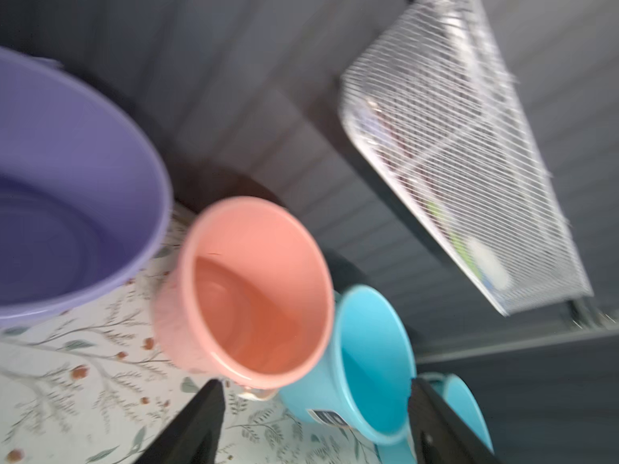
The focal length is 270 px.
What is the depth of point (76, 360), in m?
0.31
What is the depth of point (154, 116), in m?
0.36
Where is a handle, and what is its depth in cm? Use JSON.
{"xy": [257, 395], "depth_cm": 28.2}
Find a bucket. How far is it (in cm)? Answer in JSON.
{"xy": [377, 380], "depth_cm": 49.2}
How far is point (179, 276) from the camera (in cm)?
25.1
